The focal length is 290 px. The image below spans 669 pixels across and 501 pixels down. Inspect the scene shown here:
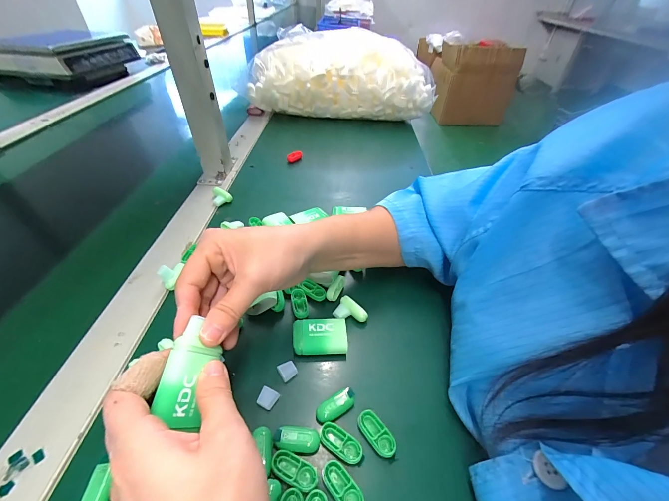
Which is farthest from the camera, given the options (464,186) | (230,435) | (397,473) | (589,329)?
(464,186)

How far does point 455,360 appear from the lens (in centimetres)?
23.3

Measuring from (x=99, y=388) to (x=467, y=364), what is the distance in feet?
0.974

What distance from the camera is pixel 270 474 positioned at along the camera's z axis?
0.650ft

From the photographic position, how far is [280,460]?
0.203 meters

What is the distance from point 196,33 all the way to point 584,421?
535 millimetres

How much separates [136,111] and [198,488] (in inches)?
46.18

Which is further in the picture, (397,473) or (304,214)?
(304,214)

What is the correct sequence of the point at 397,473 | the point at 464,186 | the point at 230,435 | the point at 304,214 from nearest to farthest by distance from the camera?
the point at 230,435 < the point at 397,473 < the point at 464,186 < the point at 304,214

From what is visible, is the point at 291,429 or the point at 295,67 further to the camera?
the point at 295,67

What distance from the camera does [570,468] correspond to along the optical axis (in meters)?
0.157

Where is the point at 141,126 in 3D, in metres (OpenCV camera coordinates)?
(-0.676, -0.436, 1.008)

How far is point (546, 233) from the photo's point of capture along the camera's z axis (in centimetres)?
20.6

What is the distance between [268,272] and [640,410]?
0.761ft

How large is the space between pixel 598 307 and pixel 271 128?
2.091ft

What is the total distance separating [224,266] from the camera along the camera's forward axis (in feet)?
0.710

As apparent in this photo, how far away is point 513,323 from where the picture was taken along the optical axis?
212mm

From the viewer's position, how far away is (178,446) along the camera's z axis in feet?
0.455

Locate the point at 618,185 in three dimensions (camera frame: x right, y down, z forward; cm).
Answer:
(18.1, -4.1, 18.3)

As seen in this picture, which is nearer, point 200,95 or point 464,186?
point 464,186

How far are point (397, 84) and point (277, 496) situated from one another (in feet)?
2.329

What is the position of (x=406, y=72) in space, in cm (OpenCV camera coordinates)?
(15.8, -39.4, 63.7)

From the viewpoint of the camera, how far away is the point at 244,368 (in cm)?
25.8
